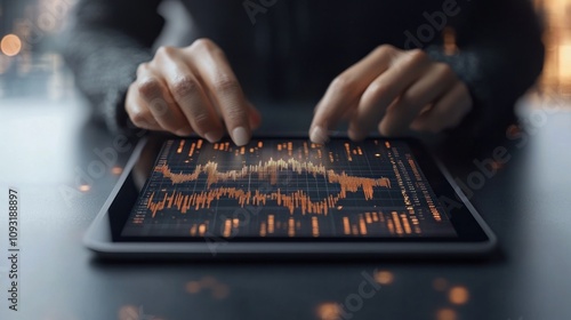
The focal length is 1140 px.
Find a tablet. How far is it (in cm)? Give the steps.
Pixel: (287, 202)
Edges: (105, 202), (472, 206)
Apparent size = sqrt((472 - 105)**2 + (206 - 202)**2) = 367 px
Real size ~ 24.0 cm
Distance = focal length * real size / apparent size = 1140 * 24.0 / 367 = 74.6 cm
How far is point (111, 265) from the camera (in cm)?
69.0
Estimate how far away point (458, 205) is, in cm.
75.3
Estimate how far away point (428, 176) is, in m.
0.802
